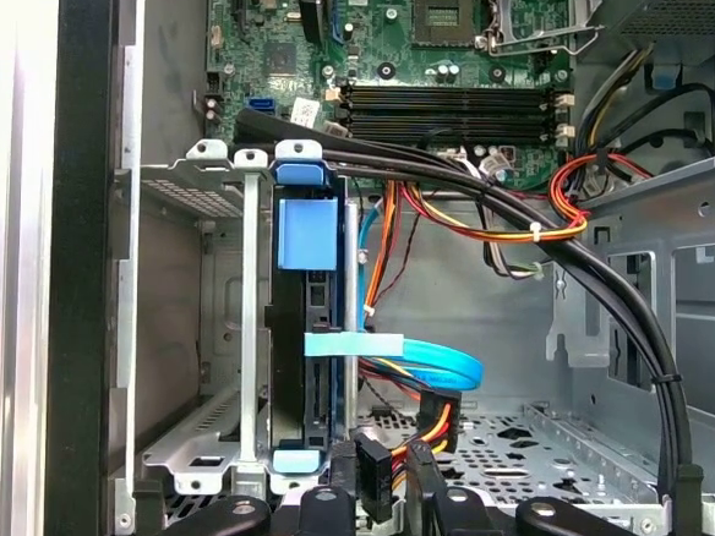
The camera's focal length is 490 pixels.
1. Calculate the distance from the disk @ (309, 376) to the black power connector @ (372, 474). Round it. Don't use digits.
five centimetres
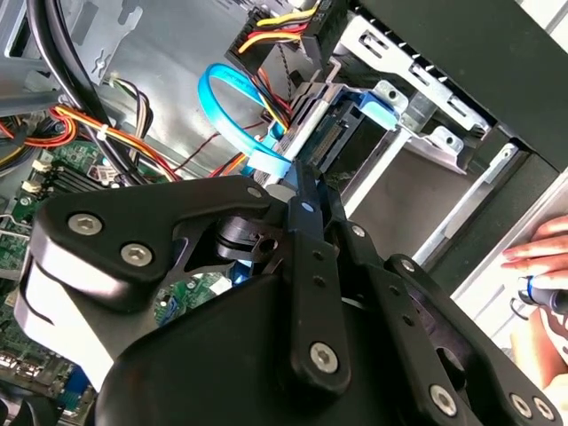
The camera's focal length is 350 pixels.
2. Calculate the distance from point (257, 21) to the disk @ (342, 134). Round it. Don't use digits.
six centimetres
